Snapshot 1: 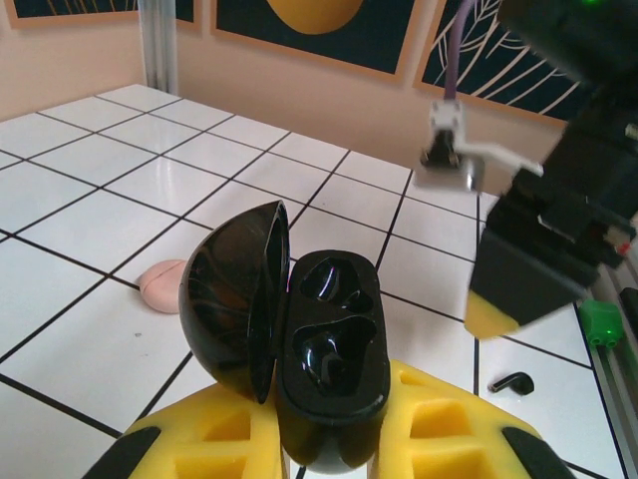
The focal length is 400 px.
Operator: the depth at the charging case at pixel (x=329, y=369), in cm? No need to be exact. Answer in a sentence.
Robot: In camera coordinates, the charging case at pixel (x=329, y=369) has a depth of 7 cm.
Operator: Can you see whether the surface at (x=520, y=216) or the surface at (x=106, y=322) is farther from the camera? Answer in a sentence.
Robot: In this photo, of the surface at (x=520, y=216) and the surface at (x=106, y=322), the more distant one is the surface at (x=106, y=322).
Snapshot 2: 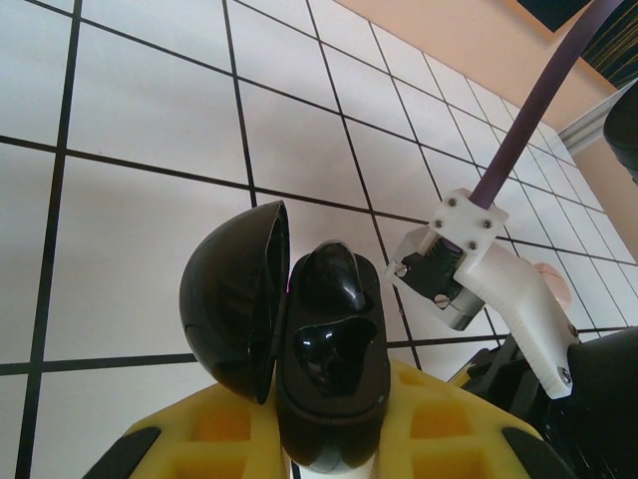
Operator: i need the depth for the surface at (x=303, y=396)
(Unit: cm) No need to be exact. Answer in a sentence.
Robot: Relative to the camera, the surface at (x=303, y=396) sits at a depth of 6 cm.
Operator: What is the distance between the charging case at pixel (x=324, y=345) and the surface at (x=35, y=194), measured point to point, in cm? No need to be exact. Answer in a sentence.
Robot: The distance separating the charging case at pixel (x=324, y=345) and the surface at (x=35, y=194) is roughly 16 cm.
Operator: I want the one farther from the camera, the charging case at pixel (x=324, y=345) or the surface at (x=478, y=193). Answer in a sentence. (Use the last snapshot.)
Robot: Of the charging case at pixel (x=324, y=345) and the surface at (x=478, y=193), the one farther from the camera is the surface at (x=478, y=193).
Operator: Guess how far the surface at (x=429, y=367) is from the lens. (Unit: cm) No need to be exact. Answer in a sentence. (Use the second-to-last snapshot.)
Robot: The estimated depth of the surface at (x=429, y=367) from the camera is 30 cm.
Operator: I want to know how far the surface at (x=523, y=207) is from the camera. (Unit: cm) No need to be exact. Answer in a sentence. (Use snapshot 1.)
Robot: The z-distance from the camera to the surface at (x=523, y=207) is 21 cm.
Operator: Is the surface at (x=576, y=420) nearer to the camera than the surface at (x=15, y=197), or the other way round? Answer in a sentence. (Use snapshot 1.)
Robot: The surface at (x=15, y=197) and the surface at (x=576, y=420) differ in depth, and the closer of them is the surface at (x=576, y=420).
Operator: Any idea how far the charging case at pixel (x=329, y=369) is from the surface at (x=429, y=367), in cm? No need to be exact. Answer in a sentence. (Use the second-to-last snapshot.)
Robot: The straight-line distance between the charging case at pixel (x=329, y=369) and the surface at (x=429, y=367) is 26 cm.
